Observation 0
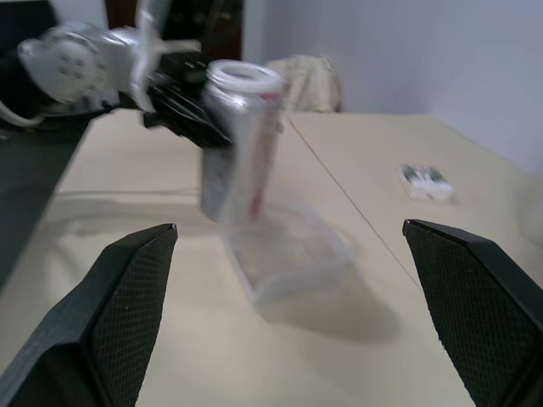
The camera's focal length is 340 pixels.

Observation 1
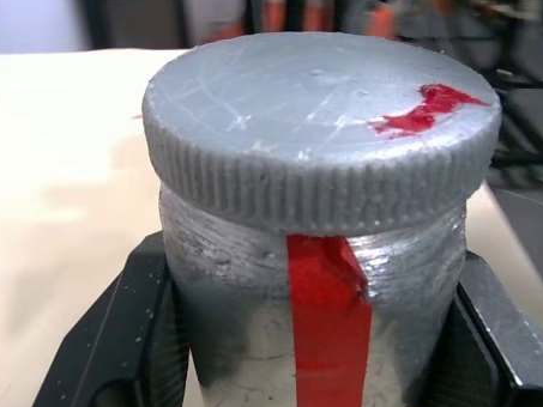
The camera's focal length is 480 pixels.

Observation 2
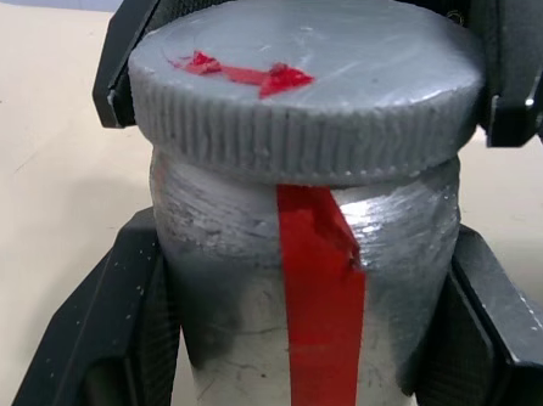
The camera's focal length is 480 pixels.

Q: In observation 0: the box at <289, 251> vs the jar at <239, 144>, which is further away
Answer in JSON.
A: {"answer": "box"}
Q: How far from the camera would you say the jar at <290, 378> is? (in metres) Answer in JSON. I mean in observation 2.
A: {"answer_m": 0.069}
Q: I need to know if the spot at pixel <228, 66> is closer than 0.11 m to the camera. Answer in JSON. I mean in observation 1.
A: {"answer": true}
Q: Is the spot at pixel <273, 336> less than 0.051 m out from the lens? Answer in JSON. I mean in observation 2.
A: {"answer": false}
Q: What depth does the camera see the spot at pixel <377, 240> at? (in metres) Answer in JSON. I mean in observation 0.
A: {"answer_m": 0.392}
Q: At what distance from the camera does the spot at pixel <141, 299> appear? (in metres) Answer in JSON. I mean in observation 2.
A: {"answer_m": 0.065}
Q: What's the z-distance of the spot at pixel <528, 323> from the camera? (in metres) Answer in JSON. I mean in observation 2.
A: {"answer_m": 0.062}
